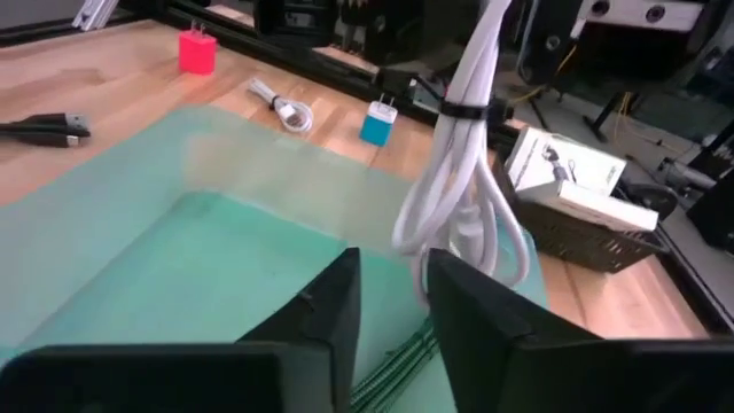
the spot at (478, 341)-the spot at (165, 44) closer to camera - the spot at (478, 341)
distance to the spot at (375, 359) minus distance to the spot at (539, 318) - 6.2 inches
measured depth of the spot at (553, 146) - 15.4 inches
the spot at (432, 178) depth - 4.6 inches
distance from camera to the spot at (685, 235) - 99.8 inches
